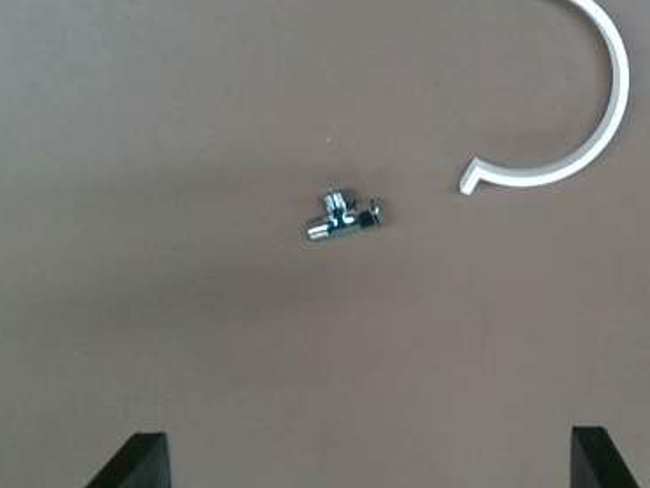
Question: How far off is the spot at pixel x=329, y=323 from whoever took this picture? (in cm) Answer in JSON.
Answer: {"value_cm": 60.8}

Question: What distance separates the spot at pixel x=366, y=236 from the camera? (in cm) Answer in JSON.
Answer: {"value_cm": 57.8}

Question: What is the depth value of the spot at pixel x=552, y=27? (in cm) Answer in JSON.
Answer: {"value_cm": 49.9}

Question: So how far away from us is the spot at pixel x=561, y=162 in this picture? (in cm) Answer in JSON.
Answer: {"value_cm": 52.5}

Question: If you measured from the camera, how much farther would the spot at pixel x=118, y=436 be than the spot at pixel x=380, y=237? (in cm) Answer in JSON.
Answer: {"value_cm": 9.9}

